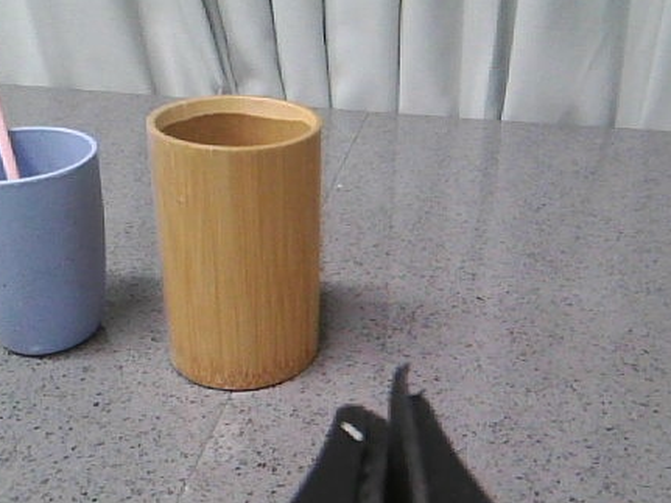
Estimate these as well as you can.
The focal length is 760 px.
Question: hey which is further back, the point at column 411, row 125 or the point at column 558, row 464
Answer: The point at column 411, row 125

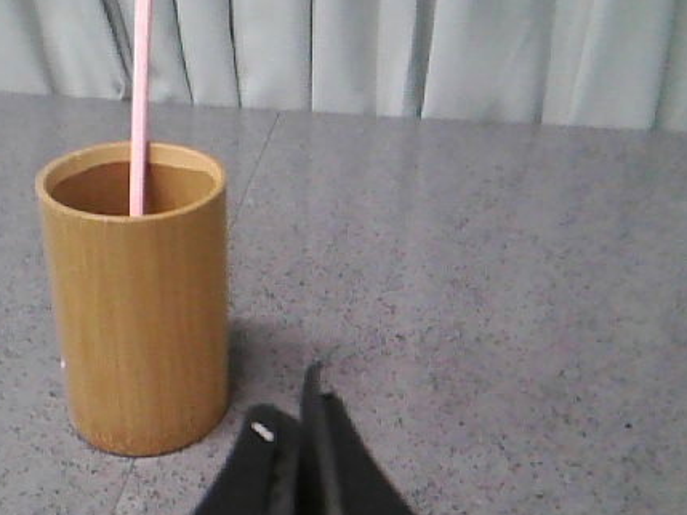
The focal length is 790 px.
Question: hey which is further back, the point at column 215, row 239 or the point at column 623, row 461
Answer: The point at column 623, row 461

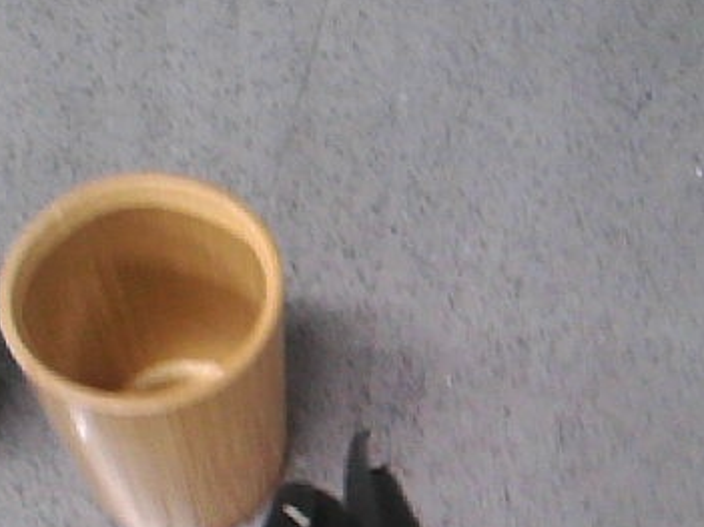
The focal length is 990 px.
Question: hey which is further back, the point at column 506, row 437 or the point at column 143, row 221
Answer: The point at column 506, row 437

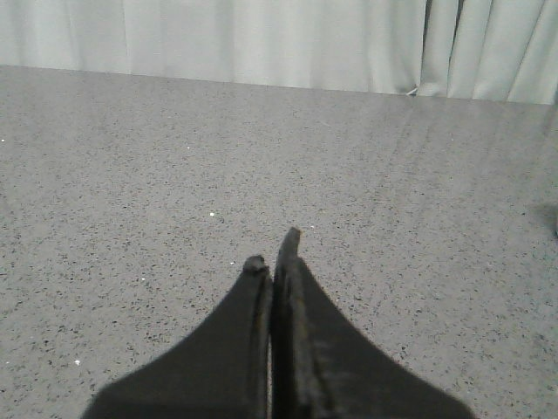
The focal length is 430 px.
Question: hey which is further back, the point at column 185, row 30 or the point at column 359, row 158
Answer: The point at column 185, row 30

